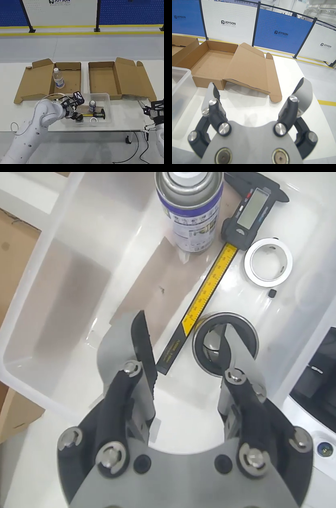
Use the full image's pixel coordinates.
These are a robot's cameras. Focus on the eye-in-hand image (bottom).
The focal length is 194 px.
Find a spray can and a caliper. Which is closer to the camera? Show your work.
Spray can: at (191, 207), depth ≈ 12.0 cm
Caliper: at (210, 275), depth ≈ 20.6 cm
Comparison: 12.0 < 20.6
Closer to the camera: spray can
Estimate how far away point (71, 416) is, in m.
0.138
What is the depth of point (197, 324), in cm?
20.7
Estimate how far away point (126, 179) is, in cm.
16.1
